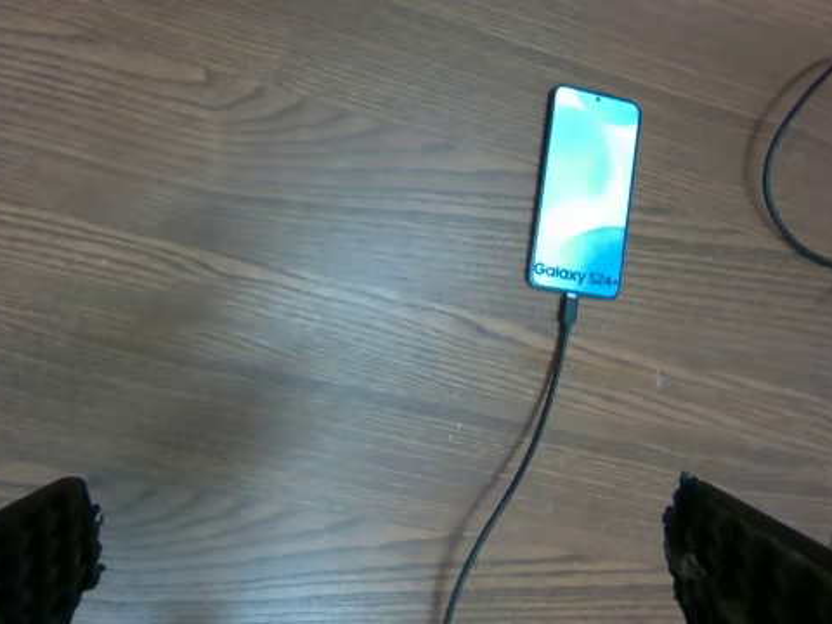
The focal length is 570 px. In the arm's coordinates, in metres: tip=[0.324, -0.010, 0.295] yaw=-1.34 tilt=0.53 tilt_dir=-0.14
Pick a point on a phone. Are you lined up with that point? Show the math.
Phone: at (591, 144)
Spot straight below the gripper: (274, 377)
Gap right in the image: about 0.238 m
Gap up in the image: about 0.177 m
Image right, in the arm's axes = (cos(yaw), sin(yaw)) = (cos(-1.34), sin(-1.34)) = (0.229, -0.973)
Image up, in the arm's axes = (-sin(yaw), cos(yaw)) = (0.973, 0.229)
Move = gap right * image right + gap up * image up = 0.238 * (0.229, -0.973) + 0.177 * (0.973, 0.229) = (0.227, -0.191) m
Target = tip + move = (0.324, -0.010) + (0.227, -0.191) = (0.551, -0.201) m
Distance to move = sqrt(0.227^2 + (-0.191)^2) = 0.297 m
Lined up (within 0.02 m)? 0.297 >= 0.02, so no
